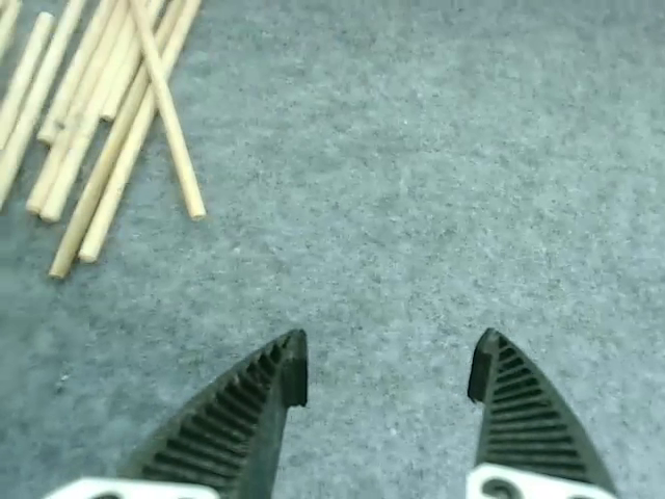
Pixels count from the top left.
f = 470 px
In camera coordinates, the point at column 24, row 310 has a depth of 0.152 m.
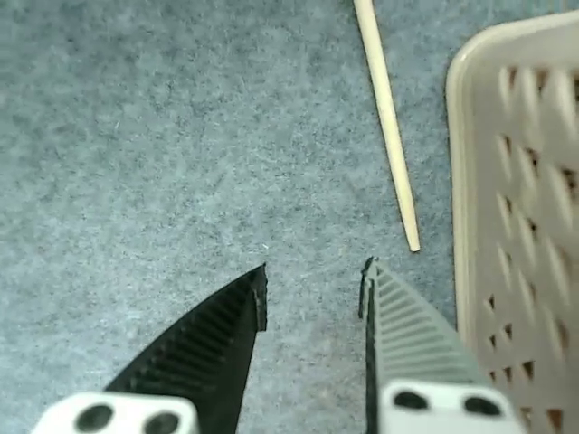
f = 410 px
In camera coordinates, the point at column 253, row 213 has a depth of 0.163 m.
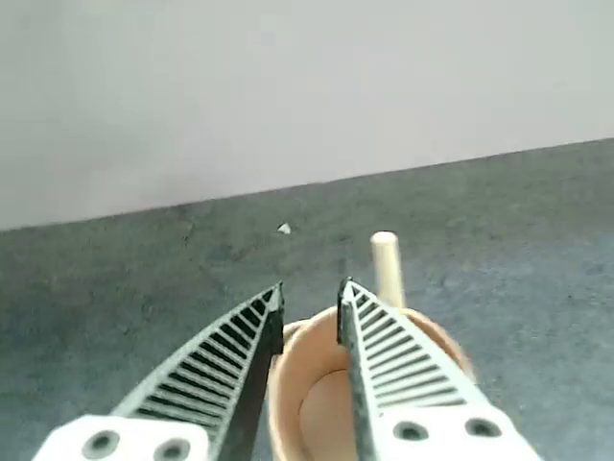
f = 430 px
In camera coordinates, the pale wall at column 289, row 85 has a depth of 0.366 m.
